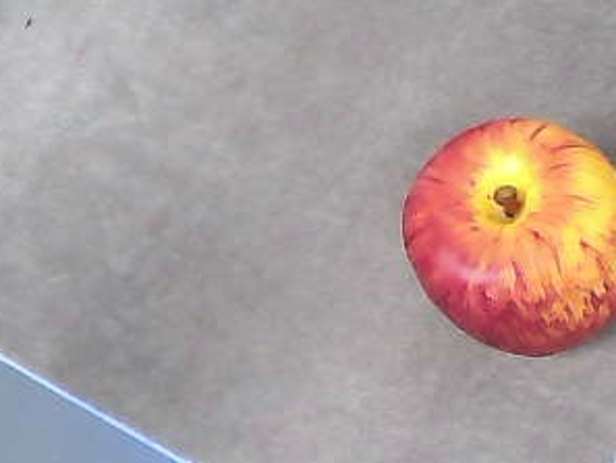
the apple width estimate: 7.5 centimeters
the apple depth: 27.3 centimeters
